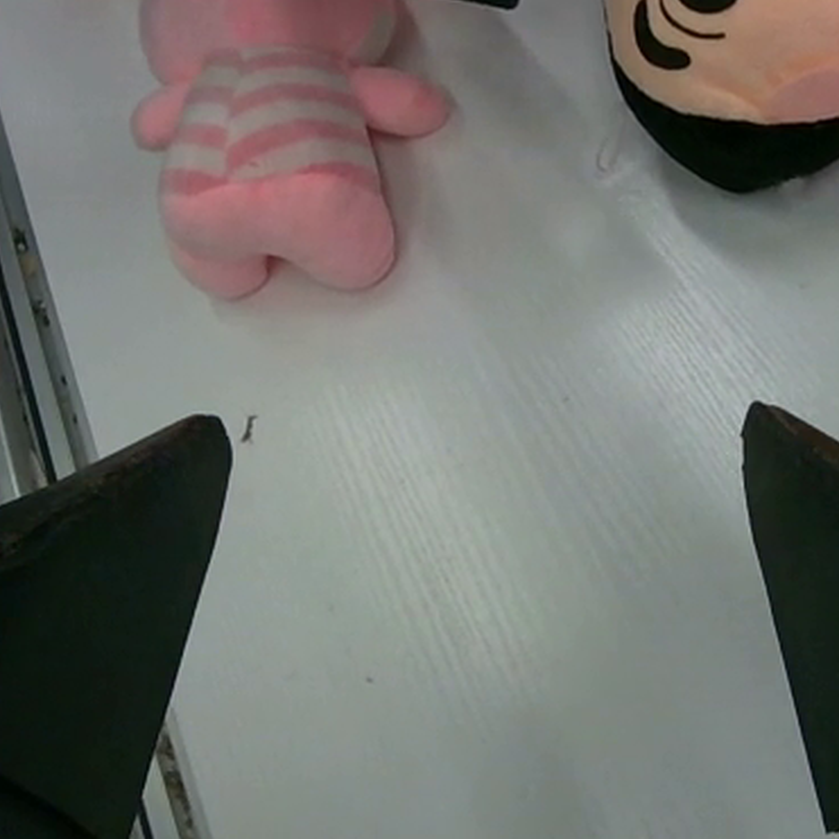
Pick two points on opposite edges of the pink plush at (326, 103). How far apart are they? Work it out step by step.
Physical size ≈ 12.7 cm
Endpoints: (156, 92), (449, 112)
Size in the image = √((449 − 156)² + (112 − 92)²) = 294 px
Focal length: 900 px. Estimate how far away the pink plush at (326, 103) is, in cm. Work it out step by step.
Distance = focal length × physical size / size in the image = 900 × 12.7 / 294 = 38.9 cm
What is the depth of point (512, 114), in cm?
38.6
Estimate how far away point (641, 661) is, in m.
0.291
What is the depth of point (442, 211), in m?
0.379
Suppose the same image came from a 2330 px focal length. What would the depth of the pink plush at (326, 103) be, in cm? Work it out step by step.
Distance = focal length × physical size / size in the image = 2330 × 12.7 / 294 = 100.6 cm
